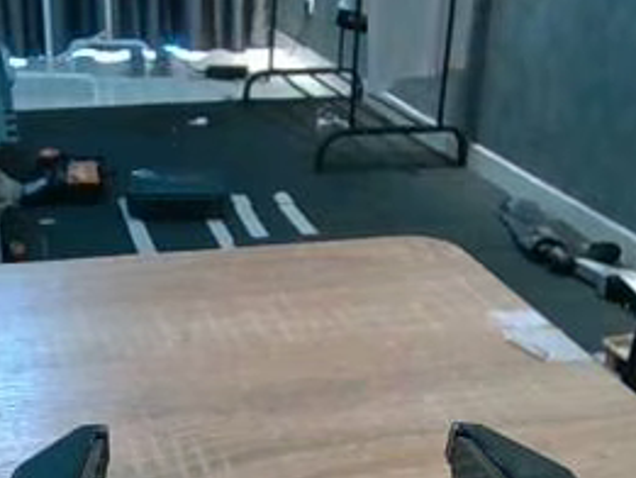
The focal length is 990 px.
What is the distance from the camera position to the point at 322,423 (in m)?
0.364

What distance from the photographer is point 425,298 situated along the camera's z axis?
0.477m

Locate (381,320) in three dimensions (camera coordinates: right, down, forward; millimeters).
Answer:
(27, 37, 449)

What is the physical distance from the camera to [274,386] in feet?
1.267

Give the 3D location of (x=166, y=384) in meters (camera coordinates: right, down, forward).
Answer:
(-0.059, 0.057, 0.382)

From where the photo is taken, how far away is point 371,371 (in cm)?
40.3

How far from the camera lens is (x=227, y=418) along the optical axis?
1.182 ft

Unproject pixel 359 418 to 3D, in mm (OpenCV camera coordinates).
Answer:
(15, 66, 368)

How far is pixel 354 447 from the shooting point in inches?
13.75

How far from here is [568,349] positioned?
440 millimetres

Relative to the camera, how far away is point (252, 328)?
433 millimetres

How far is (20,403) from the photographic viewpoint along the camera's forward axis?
36.4 cm
